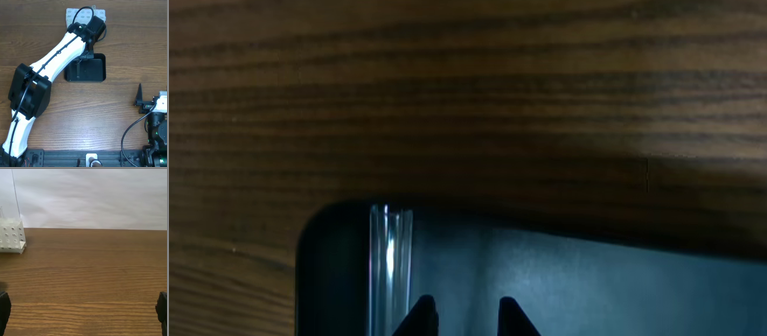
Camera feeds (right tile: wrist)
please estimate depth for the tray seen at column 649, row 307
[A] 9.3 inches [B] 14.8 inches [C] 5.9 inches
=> [C] 5.9 inches
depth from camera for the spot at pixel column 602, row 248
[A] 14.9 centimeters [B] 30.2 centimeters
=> [A] 14.9 centimeters
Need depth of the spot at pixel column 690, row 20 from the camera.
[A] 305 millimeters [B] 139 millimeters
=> [B] 139 millimeters
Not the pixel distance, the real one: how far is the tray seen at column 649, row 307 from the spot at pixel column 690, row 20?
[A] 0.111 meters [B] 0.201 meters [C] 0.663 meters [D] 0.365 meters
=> [A] 0.111 meters
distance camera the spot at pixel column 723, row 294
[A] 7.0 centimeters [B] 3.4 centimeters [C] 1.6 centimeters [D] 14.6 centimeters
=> [D] 14.6 centimeters
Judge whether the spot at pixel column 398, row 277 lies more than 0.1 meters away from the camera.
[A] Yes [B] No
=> [A] Yes
